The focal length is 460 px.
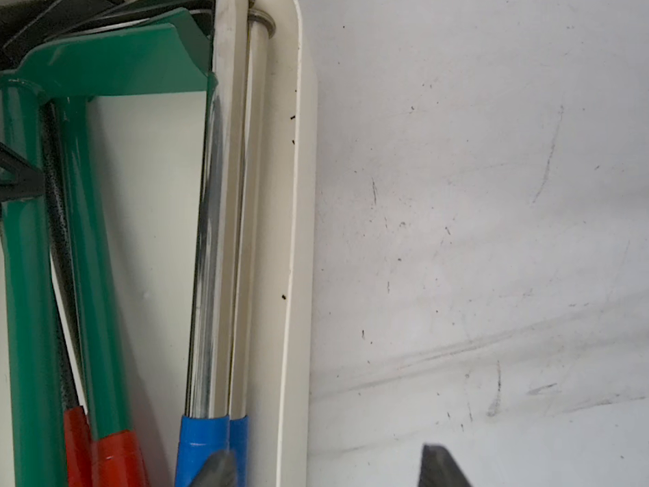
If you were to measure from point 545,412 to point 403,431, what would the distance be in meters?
0.083

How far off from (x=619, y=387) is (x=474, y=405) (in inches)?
3.23

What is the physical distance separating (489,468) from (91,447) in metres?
0.229

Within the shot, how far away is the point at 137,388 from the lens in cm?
31.2

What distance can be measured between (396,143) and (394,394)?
151 mm

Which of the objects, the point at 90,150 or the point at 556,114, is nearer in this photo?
the point at 556,114

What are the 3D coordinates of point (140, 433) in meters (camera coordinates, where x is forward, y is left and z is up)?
(0.307, 0.120, -0.114)

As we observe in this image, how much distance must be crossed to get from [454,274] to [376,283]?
49mm

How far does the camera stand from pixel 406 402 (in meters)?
0.286

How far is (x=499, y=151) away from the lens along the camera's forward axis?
296mm

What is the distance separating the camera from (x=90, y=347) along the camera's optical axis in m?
0.282

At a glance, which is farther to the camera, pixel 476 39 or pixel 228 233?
pixel 476 39

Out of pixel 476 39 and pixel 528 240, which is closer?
pixel 528 240

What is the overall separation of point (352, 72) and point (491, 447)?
0.241m

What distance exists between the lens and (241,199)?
27.7 centimetres

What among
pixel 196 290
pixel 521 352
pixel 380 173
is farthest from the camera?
pixel 380 173

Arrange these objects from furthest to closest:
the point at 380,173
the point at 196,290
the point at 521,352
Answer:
1. the point at 380,173
2. the point at 521,352
3. the point at 196,290

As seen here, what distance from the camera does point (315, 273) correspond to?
30.6 centimetres

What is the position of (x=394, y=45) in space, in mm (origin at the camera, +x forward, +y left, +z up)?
(319, -50, 132)

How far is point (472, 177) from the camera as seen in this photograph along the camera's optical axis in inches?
11.70

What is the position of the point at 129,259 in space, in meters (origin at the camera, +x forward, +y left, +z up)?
(0.327, 0.138, -0.010)

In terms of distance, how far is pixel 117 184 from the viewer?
1.106 feet

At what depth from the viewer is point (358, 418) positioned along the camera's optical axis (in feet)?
0.950
